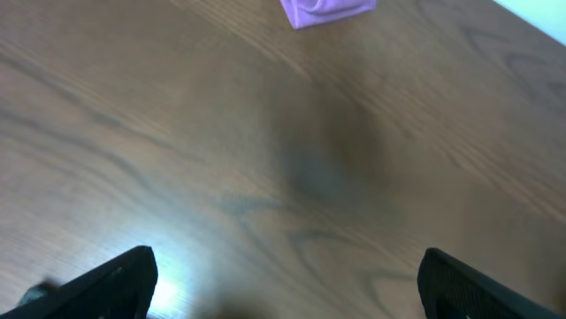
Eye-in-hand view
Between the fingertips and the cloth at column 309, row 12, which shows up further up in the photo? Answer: the cloth at column 309, row 12
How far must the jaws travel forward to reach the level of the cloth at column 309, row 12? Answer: 15.7 inches
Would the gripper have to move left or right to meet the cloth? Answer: right
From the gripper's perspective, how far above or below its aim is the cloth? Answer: up by 3.2 inches
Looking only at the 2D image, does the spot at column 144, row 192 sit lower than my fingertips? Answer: no
